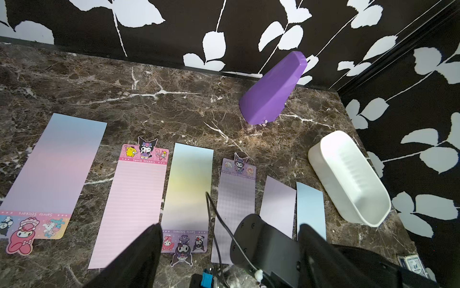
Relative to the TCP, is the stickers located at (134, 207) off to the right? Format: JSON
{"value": false}
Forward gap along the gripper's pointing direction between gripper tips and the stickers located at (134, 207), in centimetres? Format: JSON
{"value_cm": 15.9}
